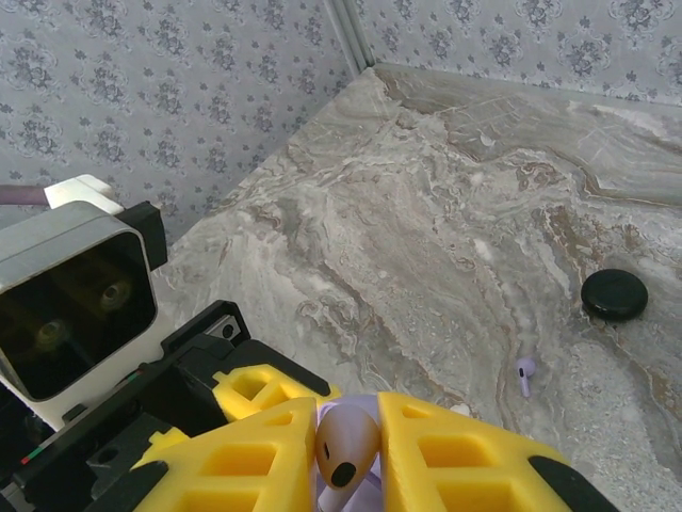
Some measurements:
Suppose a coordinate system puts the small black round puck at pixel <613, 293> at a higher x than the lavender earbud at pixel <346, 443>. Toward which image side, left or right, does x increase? Right
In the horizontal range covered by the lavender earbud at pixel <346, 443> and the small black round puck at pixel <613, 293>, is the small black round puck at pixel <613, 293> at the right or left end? Right
